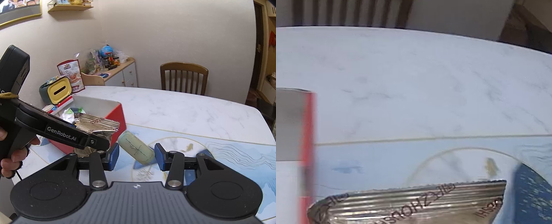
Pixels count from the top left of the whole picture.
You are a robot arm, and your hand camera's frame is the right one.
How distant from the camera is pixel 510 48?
70.4 cm

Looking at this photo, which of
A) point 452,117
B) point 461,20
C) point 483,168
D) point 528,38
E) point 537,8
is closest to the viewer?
point 483,168

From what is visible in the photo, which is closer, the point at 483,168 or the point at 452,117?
the point at 483,168

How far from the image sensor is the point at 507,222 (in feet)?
1.18

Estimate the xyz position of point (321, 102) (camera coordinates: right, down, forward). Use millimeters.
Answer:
(-129, -16, 442)

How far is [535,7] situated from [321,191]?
301.9 centimetres

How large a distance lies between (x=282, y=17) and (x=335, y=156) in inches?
38.97

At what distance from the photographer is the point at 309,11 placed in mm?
1089

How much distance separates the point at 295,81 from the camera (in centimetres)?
46.5

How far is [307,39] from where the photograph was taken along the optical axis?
0.55 meters

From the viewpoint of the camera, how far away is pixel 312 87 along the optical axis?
0.46 meters

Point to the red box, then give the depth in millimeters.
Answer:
(308, 155), 247 millimeters

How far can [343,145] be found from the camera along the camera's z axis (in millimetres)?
393

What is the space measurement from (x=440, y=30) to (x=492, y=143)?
105.0 centimetres

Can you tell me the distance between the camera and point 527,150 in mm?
463

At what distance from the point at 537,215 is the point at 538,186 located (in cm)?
4.9

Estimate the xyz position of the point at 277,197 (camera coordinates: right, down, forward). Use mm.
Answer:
(-149, 87, 317)

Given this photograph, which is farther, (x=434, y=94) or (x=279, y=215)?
(x=434, y=94)
